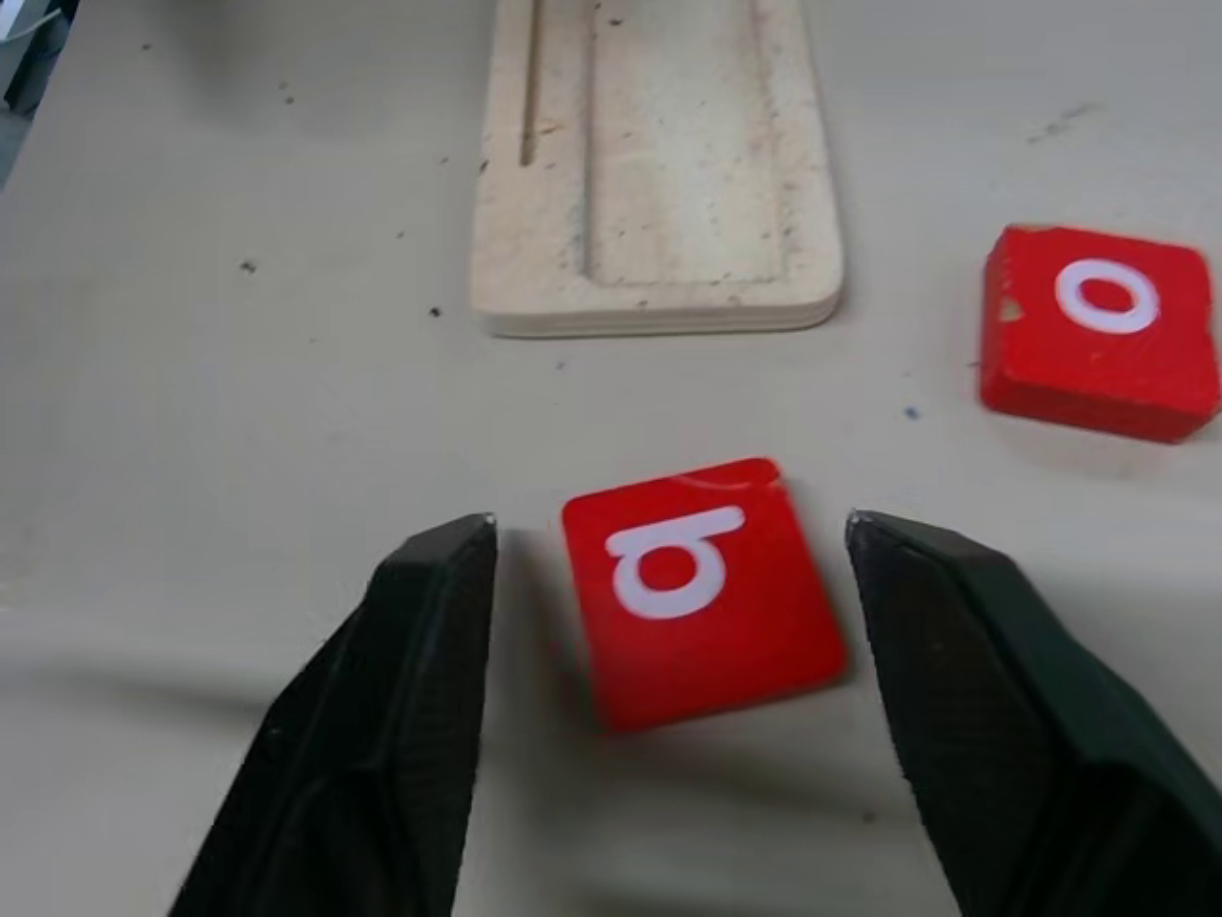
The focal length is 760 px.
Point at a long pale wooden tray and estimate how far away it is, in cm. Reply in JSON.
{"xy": [655, 180], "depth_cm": 13.0}
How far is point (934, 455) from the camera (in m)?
0.109
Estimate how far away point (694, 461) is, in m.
0.110
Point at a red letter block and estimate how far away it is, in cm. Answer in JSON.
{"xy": [1096, 319], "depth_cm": 10.9}
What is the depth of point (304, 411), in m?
0.117
